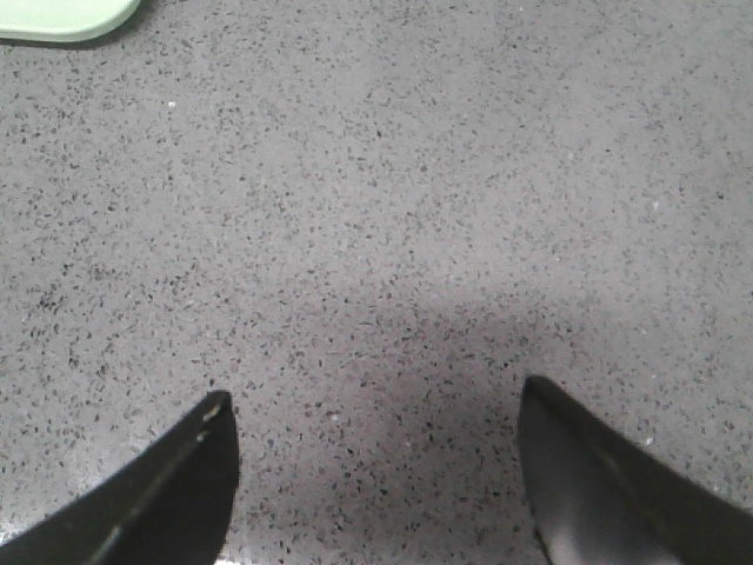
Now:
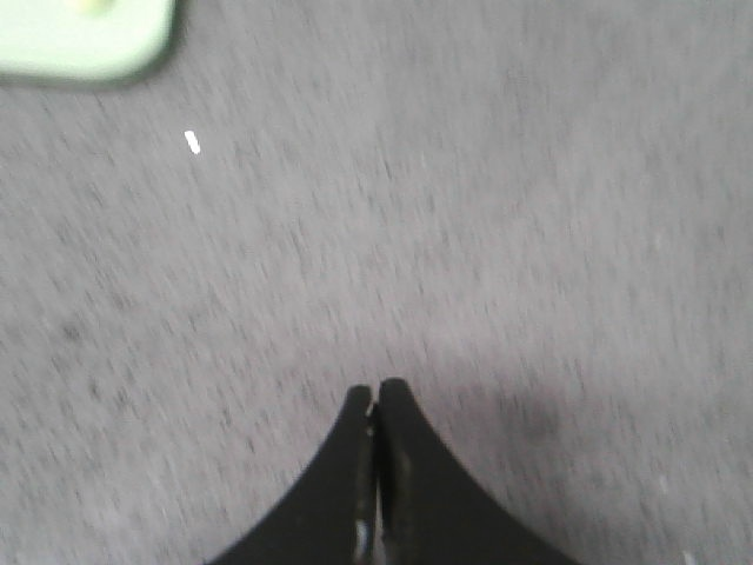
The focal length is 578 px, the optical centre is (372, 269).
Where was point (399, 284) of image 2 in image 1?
[389, 255]
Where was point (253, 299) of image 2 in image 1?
[238, 270]
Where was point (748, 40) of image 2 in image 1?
out of view
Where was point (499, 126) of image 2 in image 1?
[493, 92]
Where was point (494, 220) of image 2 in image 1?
[487, 190]
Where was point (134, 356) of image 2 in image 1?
[114, 328]
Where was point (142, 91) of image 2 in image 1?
[119, 51]
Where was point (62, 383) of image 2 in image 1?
[39, 356]
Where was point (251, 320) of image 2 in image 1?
[235, 292]
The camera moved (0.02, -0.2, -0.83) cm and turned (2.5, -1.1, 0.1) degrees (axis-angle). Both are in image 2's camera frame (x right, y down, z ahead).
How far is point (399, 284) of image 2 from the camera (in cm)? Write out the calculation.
Match in image 1: (389, 255)
Lens distortion: small
Without the rotation = (389, 255) rotated by (-2.5, 1.1, -0.1) degrees = (400, 280)
Parallax in y = 280 − 284 = -4 px, too small to triangulate
Depth ≈ 26.5 cm
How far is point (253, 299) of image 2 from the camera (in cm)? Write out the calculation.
Match in image 1: (238, 270)
Lens distortion: small
Without the rotation = (238, 270) rotated by (-2.5, 1.1, -0.1) degrees = (250, 295)
Parallax in y = 295 − 299 = -4 px, too small to triangulate
Depth ≈ 25.5 cm
